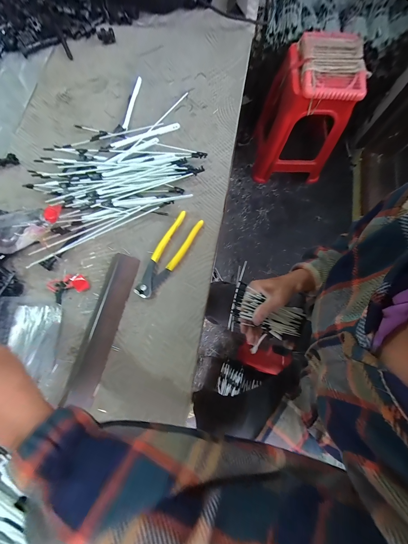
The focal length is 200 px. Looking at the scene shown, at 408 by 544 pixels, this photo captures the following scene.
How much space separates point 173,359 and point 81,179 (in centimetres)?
36.2

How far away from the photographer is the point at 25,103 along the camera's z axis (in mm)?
472

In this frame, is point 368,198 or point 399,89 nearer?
point 399,89

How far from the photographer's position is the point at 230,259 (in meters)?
1.179

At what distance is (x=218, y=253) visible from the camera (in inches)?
46.60

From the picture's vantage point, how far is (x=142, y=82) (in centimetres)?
46.2

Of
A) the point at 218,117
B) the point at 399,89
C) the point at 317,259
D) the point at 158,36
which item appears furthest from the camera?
the point at 399,89

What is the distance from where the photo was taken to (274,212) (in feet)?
4.052

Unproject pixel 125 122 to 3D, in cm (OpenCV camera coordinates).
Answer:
(-16.9, -31.9, 43.6)

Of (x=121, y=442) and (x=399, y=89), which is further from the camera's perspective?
(x=399, y=89)

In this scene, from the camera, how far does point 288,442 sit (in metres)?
0.443

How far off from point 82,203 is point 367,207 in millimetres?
1655

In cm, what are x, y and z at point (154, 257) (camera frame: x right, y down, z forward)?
(-8.5, -2.5, 34.8)

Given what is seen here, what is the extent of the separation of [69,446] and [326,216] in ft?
4.764

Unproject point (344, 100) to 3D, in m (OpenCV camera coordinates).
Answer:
(0.535, -0.654, 0.776)

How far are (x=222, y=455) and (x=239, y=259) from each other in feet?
3.390

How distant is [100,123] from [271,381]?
30.06 inches

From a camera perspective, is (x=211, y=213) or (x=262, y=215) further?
(x=262, y=215)

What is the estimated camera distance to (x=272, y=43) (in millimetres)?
1109

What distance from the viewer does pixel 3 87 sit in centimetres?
49.4

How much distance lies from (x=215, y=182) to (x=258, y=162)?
3.316ft

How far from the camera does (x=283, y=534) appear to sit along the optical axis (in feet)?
0.490

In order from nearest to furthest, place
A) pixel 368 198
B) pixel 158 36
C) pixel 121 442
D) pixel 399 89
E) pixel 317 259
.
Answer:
pixel 121 442
pixel 317 259
pixel 158 36
pixel 399 89
pixel 368 198
